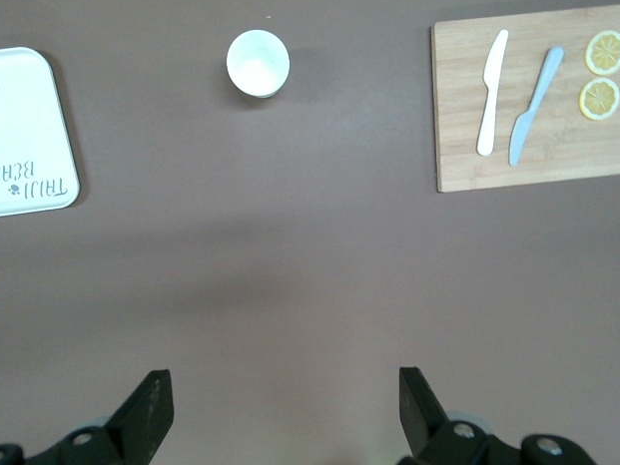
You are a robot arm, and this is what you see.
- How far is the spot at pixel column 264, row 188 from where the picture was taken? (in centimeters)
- Approximately 57.9 cm
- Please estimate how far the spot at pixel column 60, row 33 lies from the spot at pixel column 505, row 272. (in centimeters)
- Approximately 74.7 cm
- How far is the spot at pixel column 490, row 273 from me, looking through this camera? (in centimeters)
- Approximately 61.8 cm
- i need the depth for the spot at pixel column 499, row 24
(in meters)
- Approximately 0.543 m
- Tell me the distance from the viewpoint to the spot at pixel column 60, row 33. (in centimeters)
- Approximately 52.9 cm
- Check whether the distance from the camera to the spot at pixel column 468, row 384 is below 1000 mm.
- Yes
